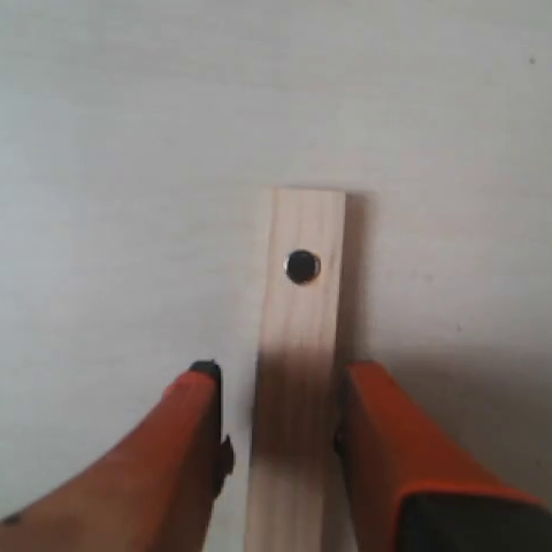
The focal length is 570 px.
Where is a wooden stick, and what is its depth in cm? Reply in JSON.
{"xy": [291, 439], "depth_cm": 12.0}
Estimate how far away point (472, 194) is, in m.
0.132
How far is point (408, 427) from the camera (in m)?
0.089
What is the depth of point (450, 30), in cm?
13.2
